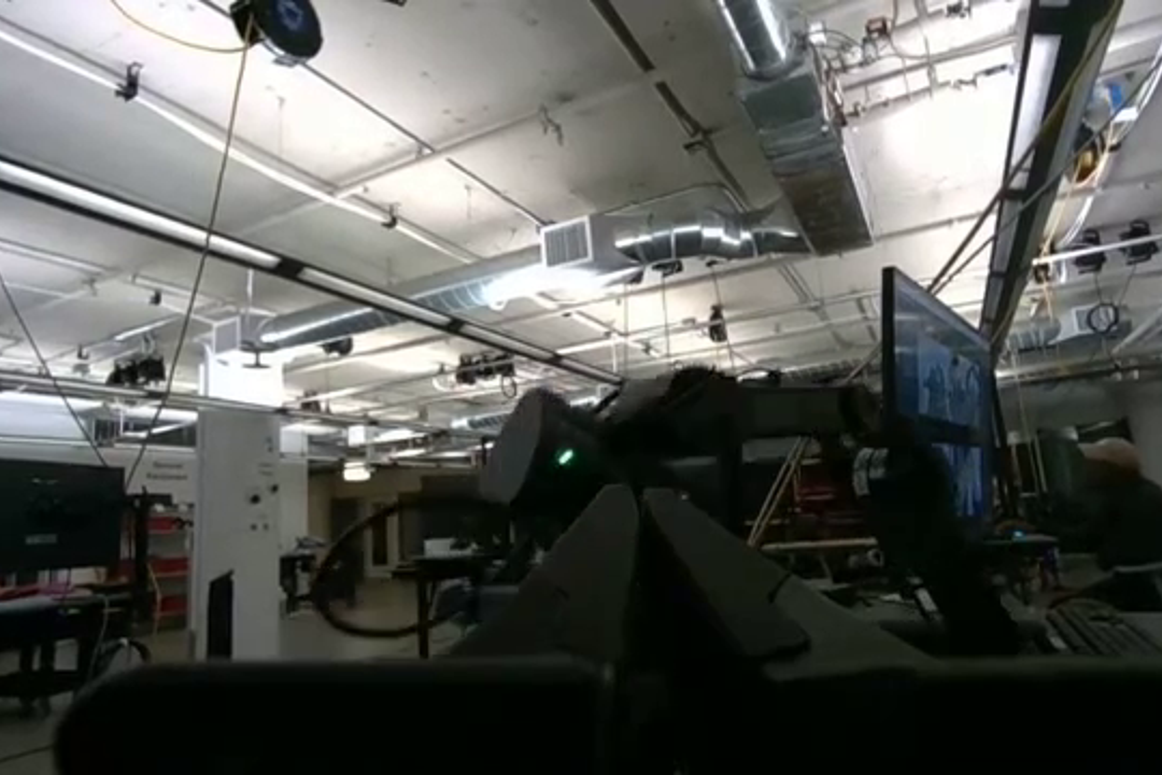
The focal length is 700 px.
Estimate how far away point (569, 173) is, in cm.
329.0
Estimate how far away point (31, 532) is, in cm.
203.8
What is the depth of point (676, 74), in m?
2.725
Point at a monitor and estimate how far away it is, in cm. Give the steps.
Location: (22, 515)
Edges: (24, 461), (24, 571)
Span in the image = 571 - 461 = 110 px
Real span ~ 32.2 cm
Distance = focal length * real span / span in the image = 700 * 32.2 / 110 = 204.9 cm
